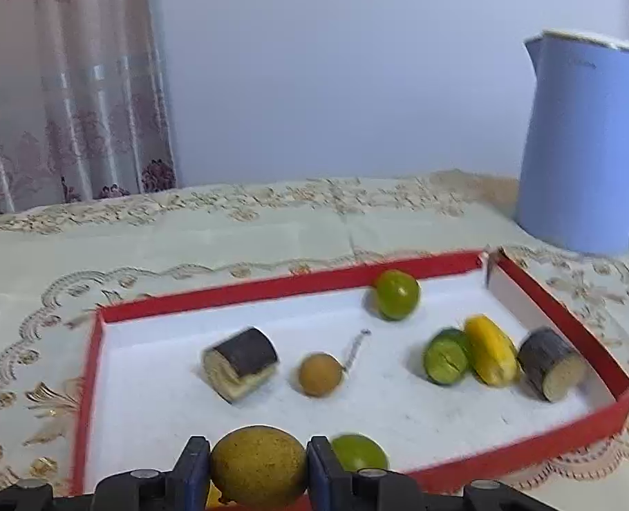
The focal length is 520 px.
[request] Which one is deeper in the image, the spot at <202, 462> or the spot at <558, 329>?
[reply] the spot at <558, 329>
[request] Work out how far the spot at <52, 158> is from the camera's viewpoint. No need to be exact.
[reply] around 42 inches
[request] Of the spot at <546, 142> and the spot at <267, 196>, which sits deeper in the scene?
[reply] the spot at <267, 196>
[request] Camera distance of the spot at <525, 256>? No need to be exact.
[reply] around 19 inches
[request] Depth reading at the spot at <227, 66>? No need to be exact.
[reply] around 50 inches
